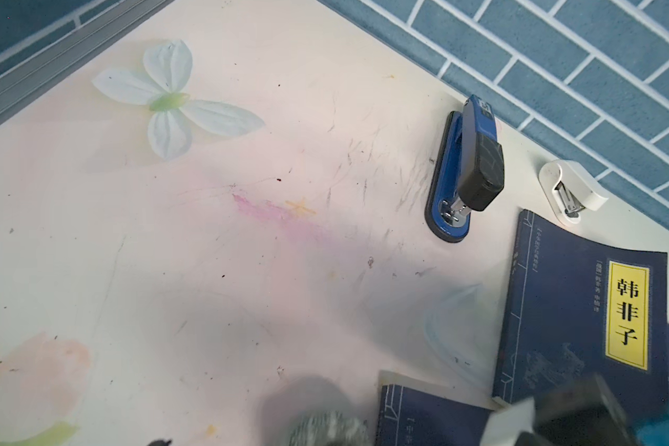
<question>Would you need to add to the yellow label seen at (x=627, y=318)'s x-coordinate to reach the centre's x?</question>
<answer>no</answer>
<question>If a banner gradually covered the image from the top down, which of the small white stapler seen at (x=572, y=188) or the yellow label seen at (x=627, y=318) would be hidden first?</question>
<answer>the small white stapler</answer>
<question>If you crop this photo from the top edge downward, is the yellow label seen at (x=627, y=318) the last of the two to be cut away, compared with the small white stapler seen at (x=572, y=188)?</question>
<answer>yes</answer>
